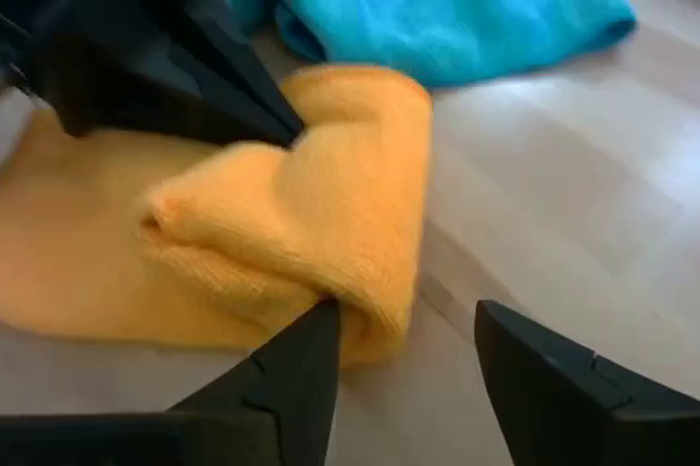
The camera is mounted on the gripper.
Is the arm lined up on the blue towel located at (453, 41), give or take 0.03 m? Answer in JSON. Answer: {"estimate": false}
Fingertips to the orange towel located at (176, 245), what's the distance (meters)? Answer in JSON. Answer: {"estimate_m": 0.069}
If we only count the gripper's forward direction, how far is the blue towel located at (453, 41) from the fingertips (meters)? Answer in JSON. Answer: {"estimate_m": 0.122}
